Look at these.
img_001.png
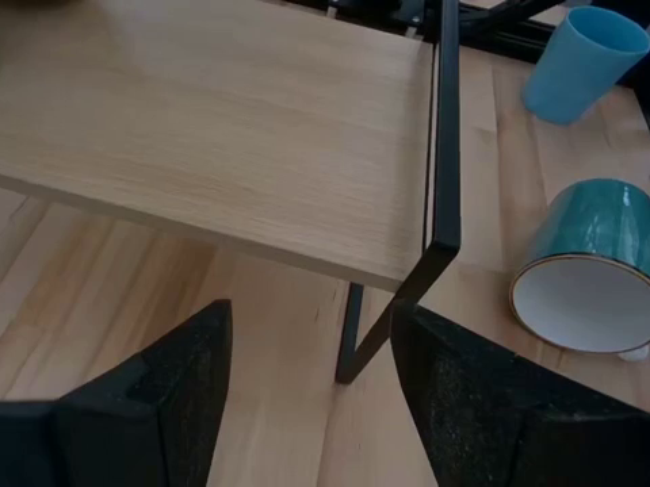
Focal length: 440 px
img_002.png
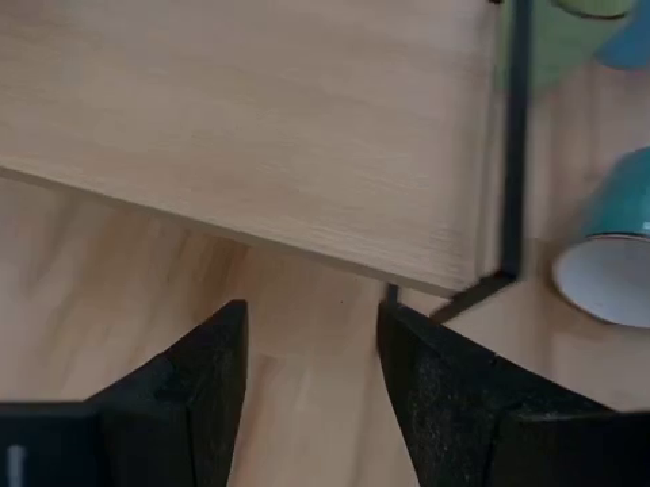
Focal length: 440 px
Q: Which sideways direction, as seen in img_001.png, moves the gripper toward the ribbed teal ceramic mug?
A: right
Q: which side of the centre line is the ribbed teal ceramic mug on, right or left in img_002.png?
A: right
